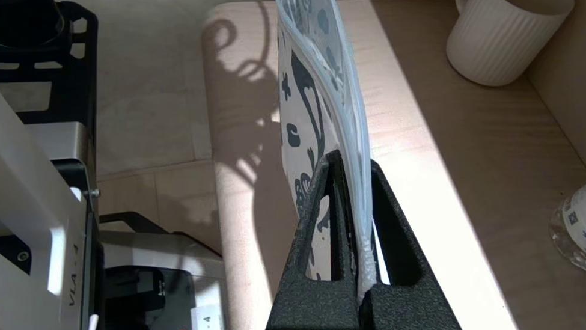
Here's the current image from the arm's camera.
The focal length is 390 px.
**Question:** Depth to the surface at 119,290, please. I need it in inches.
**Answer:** About 31.2 in

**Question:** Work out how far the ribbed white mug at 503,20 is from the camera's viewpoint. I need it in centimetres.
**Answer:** About 35.4 cm

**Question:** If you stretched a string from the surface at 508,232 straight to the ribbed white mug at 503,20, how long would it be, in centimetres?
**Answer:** About 19.7 cm

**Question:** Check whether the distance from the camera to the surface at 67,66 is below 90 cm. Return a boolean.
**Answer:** True

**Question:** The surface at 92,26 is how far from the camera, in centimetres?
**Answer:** About 55.8 cm

